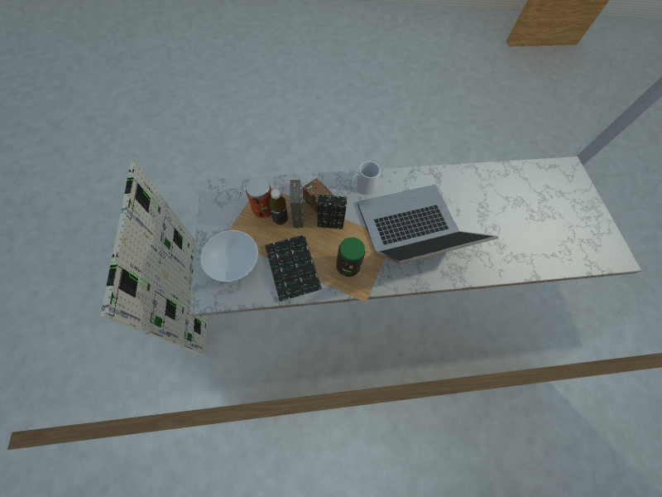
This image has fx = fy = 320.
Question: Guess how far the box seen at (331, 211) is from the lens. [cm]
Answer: 109 cm

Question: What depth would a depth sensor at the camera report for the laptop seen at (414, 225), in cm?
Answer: 120 cm

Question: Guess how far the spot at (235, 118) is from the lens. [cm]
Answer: 250 cm

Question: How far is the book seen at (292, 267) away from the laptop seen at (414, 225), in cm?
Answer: 48 cm

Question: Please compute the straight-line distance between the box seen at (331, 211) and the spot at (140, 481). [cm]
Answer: 156 cm

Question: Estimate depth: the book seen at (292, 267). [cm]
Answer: 111 cm

